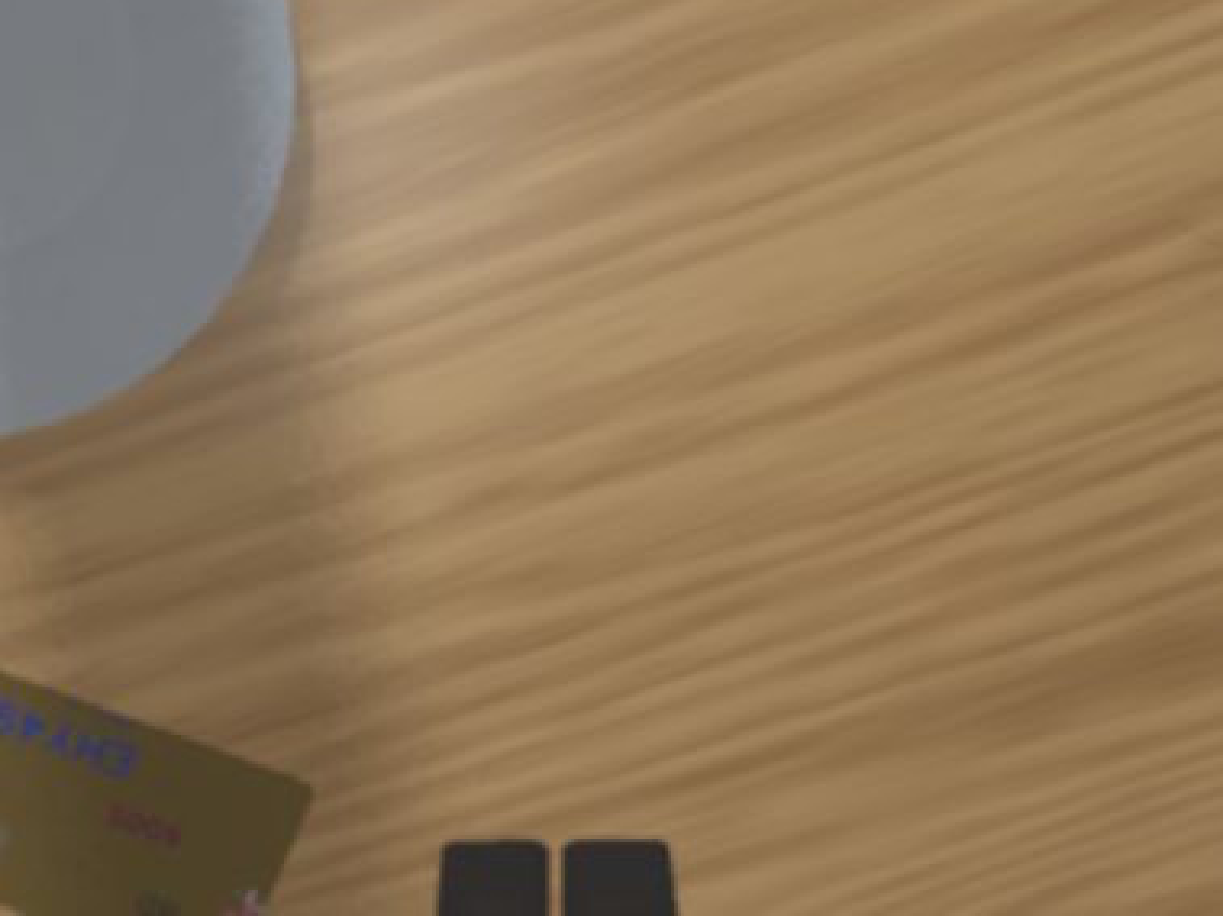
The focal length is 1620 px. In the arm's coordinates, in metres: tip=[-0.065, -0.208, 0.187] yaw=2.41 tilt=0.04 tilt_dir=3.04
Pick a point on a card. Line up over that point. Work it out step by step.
Card: at (75, 804)
Where the gripper would land: (518, 303)
Gap right in the image ≈ -0.097 m
Gap up in the image ≈ -0.109 m
Image right, in the arm's axes = (cos(yaw), sin(yaw)) = (cos(2.41), sin(2.41)) = (-0.744, 0.668)
Image up, in the arm's axes = (-sin(yaw), cos(yaw)) = (-0.668, -0.744)
Move = gap right × image right + gap up × image up = -0.097 × (-0.744, 0.668) + (-0.109) × (-0.668, -0.744) = (0.145, 0.016) m
New position = tip + move = (-0.065, -0.208) + (0.145, 0.016) = (0.080, -0.192) m
Distance to move = √(0.145² + 0.016²) = 0.146 m
Lined up already (within 0.02 m)? 0.146 ≥ 0.02, so no
